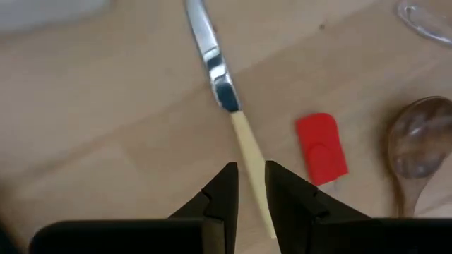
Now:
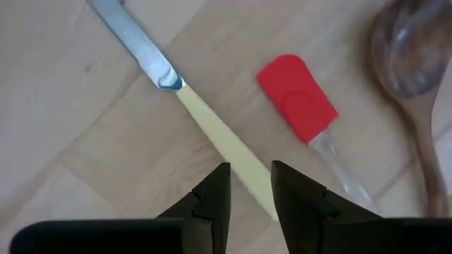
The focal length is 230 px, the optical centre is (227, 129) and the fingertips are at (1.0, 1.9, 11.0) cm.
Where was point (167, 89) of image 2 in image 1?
[224, 108]
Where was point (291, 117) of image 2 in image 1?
[311, 162]
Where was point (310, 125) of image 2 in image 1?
[323, 173]
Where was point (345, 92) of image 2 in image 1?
[359, 156]
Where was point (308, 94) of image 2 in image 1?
[331, 149]
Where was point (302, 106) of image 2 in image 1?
[323, 157]
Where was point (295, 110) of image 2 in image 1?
[317, 158]
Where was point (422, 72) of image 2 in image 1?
[423, 163]
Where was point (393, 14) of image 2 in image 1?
[413, 115]
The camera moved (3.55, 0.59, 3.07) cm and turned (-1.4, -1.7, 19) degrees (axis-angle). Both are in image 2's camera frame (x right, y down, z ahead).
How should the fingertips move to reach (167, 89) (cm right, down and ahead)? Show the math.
Match in image 1: (224, 108)
Lens distortion: small
With the camera's turn undone = (224, 108) rotated by (1.4, 1.7, -19) degrees = (223, 103)
Parallax in x = 223 − 167 = 56 px
Pixels from centre = 223 − 227 = -4 px
Depth = (focal length × move right − pixels from centre × move ahead) ÷ parallax = (230 × 3.55 − (-4) × 3.07) ÷ 56 = (816.5 − (-12.28)) ÷ 56 = 828.78 ÷ 56 = 14.8 cm
Right of the camera = (x − centre x) × depth ÷ focal length = (167 − 227) × 14.8 ÷ 230 = -3.9 cm
Down from the camera = (y − centre y) × depth ÷ focal length = (89 − 129) × 14.8 ÷ 230 = -2.6 cm
From the fingertips = (right, down, depth) − fingertips = (-3.9, -2.6, 14.8) − (1.0, 1.9, 11.0) = (-4.9, -4.5, 3.8) cm
Between the fingers? no
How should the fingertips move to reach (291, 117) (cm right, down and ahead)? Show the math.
Match in image 1: (311, 162)
Lens distortion: small
With the camera's turn undone = (311, 162) rotated by (1.4, 1.7, -19) degrees = (324, 126)
Parallax in x = 324 − 291 = 33 px
Pixels from centre = 324 − 227 = 97 px
Depth = (focal length × move right − pixels from centre × move ahead) ÷ parallax = (230 × 3.55 − 97 × 3.07) ÷ 33 = (816.5 − 297.79) ÷ 33 = 518.71 ÷ 33 = 15.7 cm
Right of the camera = (x − centre x) × depth ÷ focal length = (291 − 227) × 15.7 ÷ 230 = 4.4 cm
Down from the camera = (y − centre y) × depth ÷ focal length = (117 − 129) × 15.7 ÷ 230 = -0.8 cm
From the fingertips = (right, down, depth) − fingertips = (4.4, -0.8, 15.7) − (1.0, 1.9, 11.0) = (3.4, -2.7, 4.7) cm
Between the fingers? no
